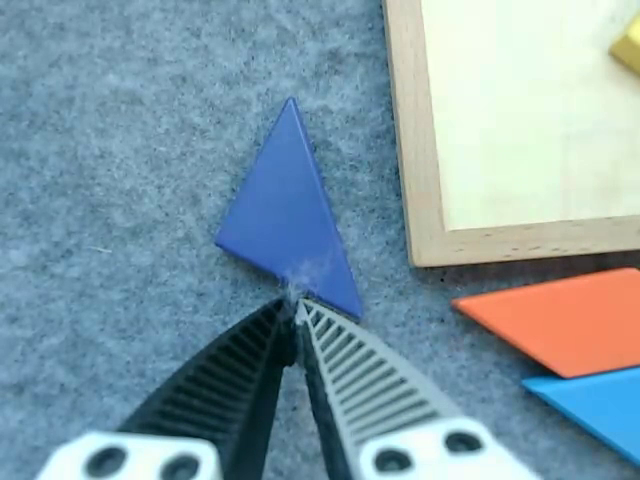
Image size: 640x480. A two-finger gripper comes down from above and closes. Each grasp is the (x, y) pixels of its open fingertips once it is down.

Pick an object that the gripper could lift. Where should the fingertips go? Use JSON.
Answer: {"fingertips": [[184, 256], [370, 195]]}

